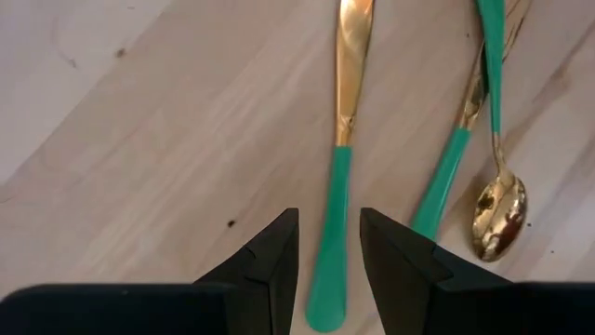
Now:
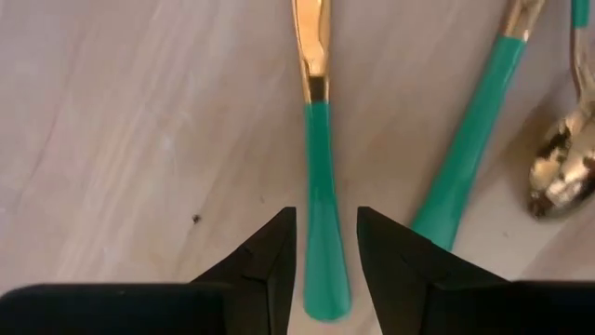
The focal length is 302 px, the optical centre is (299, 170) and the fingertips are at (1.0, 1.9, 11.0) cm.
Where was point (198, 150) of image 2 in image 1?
[249, 167]
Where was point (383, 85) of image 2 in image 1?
[383, 148]
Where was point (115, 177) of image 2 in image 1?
[174, 177]
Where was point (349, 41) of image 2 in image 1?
[366, 115]
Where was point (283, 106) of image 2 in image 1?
[317, 146]
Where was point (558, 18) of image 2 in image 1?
[484, 124]
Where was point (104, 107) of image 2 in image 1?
[185, 122]
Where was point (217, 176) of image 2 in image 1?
[258, 189]
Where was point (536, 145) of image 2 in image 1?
[475, 204]
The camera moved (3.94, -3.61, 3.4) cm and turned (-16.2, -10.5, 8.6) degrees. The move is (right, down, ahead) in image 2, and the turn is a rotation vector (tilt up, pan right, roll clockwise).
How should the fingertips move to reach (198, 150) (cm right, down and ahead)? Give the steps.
Same point in image 1: (249, 167)
Lens distortion: small
Without the rotation = (249, 167) rotated by (16.2, 10.5, -8.6) degrees = (298, 83)
Disparity in x = 298 − 198 = 100 px
Pixels from centre = 298 − 299 = -1 px
Depth = (focal length × move right − pixels from centre × move ahead) / disparity = (302 × 3.94 − (-1) × 3.4) / 100 = (1189.88 − (-3.4)) / 100 = 1193.28 / 100 = 11.9 cm
Right of the camera = (x − centre x) × depth / focal length = (198 − 299) × 11.9 / 302 = -4.0 cm
Down from the camera = (y − centre y) × depth / focal length = (150 − 170) × 11.9 / 302 = -0.8 cm
From the fingertips = (right, down, depth) − fingertips = (-4.0, -0.8, 11.9) − (1.0, 1.9, 11.0) = (-5.0, -2.7, 0.9) cm
Would closing now pinch that exact spot? no
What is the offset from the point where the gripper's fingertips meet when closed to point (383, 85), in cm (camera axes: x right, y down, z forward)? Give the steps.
Same point in image 1: (383, 148)
Lens distortion: small
Without the rotation = (383, 148) rotated by (16.2, 10.5, -8.6) degrees = (444, 33)
Disparity in x = 444 − 383 = 61 px
Pixels from centre = 444 − 299 = 145 px
Depth = (focal length × move right − pixels from centre × move ahead) / disparity = (302 × 3.94 − 145 × 3.4) / 61 = (1189.88 − 493) / 61 = 696.88 / 61 = 11.4 cm
Right of the camera = (x − centre x) × depth / focal length = (383 − 299) × 11.4 / 302 = 3.2 cm
Down from the camera = (y − centre y) × depth / focal length = (85 − 170) × 11.4 / 302 = -3.2 cm
From the fingertips = (right, down, depth) − fingertips = (3.2, -3.2, 11.4) − (1.0, 1.9, 11.0) = (2.2, -5.1, 0.4) cm
Would closing now pinch that exact spot? no
